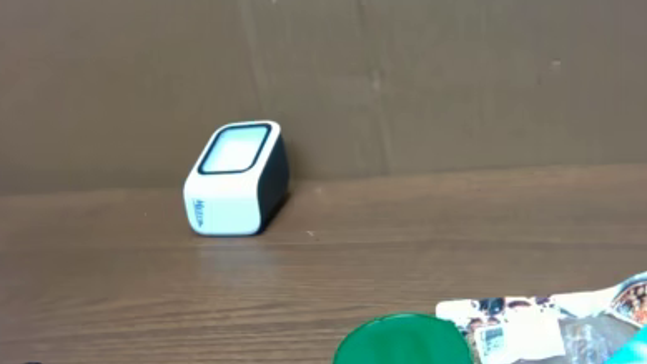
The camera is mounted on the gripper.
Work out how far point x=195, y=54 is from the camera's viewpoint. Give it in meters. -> ~0.681 meters
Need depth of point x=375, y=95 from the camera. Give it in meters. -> ~0.628 meters
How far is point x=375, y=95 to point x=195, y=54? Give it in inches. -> ~9.2 inches
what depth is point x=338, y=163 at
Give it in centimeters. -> ~68.3 centimeters
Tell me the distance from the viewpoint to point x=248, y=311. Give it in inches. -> ~17.8 inches
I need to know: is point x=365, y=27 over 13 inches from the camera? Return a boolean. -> true
